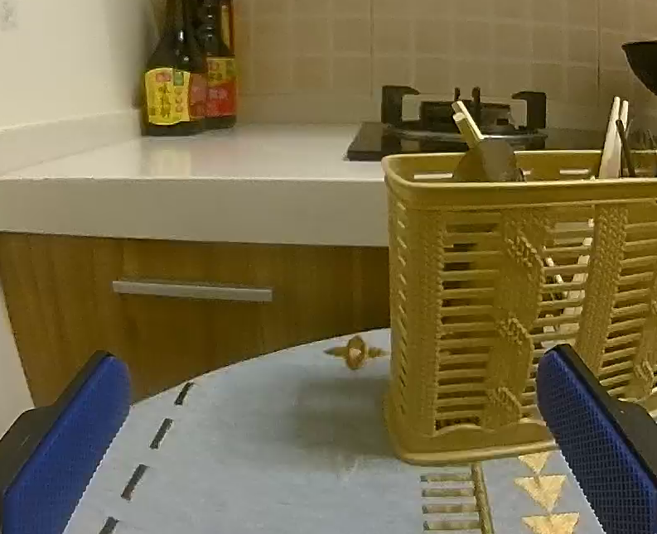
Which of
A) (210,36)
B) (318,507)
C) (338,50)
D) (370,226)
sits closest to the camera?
(318,507)

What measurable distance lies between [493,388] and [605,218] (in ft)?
0.311

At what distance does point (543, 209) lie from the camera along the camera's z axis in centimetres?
19.4

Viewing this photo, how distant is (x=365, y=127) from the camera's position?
0.711 meters

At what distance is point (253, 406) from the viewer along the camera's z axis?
0.301m

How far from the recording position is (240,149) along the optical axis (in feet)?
1.790

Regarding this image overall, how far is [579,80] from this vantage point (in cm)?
84.7

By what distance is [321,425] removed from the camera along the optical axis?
28.2 centimetres

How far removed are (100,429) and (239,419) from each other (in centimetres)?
20.5

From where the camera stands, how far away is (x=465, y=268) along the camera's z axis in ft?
0.677

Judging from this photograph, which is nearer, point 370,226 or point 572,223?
point 572,223

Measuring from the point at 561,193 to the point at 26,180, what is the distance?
416mm

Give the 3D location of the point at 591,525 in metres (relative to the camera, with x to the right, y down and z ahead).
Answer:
(0.119, 0.122, 0.190)

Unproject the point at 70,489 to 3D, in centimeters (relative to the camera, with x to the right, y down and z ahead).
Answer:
(-4.6, 4.1, 7.8)

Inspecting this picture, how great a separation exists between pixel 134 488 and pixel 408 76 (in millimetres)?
835

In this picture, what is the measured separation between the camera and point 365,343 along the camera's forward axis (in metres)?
0.364

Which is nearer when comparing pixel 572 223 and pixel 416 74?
pixel 572 223
